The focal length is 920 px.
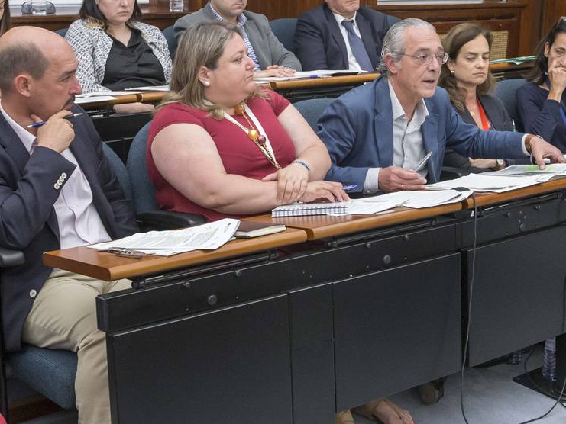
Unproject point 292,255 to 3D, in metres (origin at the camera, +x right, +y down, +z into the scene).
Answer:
(0.02, 0.10, 2.20)

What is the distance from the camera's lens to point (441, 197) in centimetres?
244

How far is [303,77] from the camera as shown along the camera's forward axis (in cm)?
414

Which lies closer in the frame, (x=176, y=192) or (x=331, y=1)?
(x=176, y=192)

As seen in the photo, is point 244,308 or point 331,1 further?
point 331,1

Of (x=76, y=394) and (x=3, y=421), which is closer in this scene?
(x=3, y=421)

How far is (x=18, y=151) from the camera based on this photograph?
2380mm

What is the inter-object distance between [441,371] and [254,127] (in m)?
0.90

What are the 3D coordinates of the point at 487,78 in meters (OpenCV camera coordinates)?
(0.79, -0.51, 3.50)

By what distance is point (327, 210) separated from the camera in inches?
93.1

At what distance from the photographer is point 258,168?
2.75 m

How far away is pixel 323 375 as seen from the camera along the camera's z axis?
2226mm

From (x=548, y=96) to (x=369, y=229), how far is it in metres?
1.66

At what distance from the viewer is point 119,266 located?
1852 millimetres

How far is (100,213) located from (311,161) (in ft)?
2.16

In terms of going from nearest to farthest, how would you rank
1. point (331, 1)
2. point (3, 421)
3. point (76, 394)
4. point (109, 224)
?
point (3, 421)
point (76, 394)
point (109, 224)
point (331, 1)

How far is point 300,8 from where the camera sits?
550 cm

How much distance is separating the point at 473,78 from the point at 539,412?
1.27m

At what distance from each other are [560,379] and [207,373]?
133 cm

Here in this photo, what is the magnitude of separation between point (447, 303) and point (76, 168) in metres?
1.05

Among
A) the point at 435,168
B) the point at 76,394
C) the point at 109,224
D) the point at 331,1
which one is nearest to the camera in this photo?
the point at 76,394

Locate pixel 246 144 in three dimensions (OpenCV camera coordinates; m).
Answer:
(-0.11, -0.20, 2.71)

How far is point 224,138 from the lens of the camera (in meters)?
2.69
